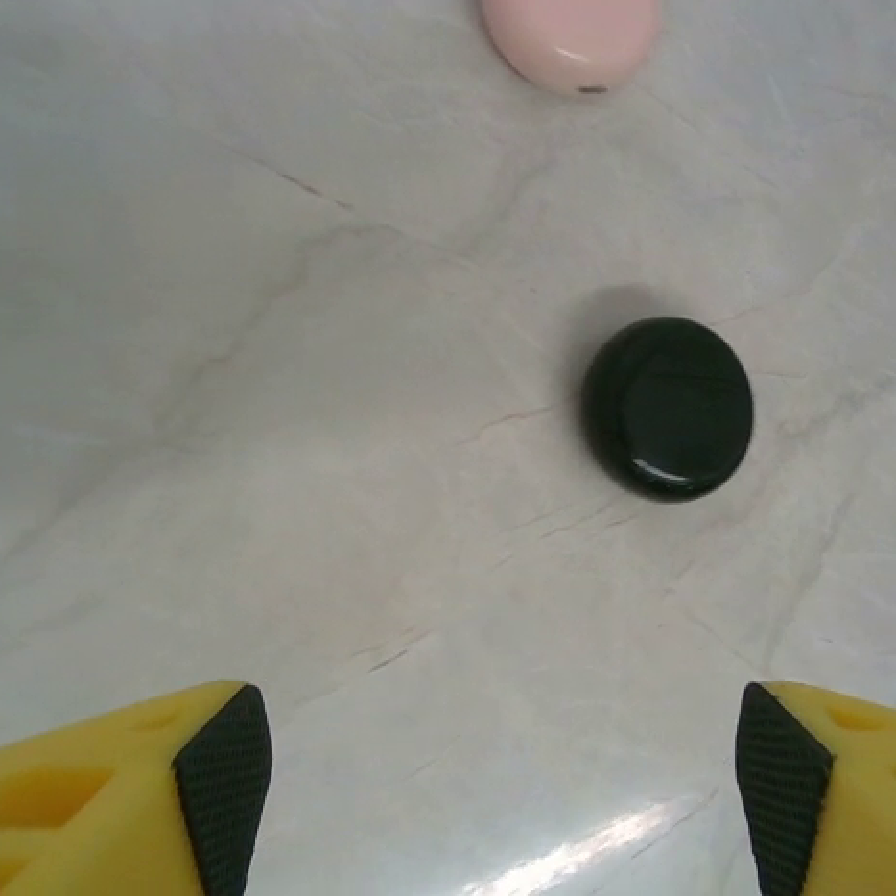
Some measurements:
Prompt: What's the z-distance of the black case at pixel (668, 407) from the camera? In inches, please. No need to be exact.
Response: 8 in.

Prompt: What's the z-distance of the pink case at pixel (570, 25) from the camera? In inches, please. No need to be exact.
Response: 8 in.

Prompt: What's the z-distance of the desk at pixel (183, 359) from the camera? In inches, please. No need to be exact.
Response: 7 in.

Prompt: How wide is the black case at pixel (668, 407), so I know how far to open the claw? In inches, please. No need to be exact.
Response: 2 in.

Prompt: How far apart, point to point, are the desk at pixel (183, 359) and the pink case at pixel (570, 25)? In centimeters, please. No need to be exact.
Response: 13 cm.

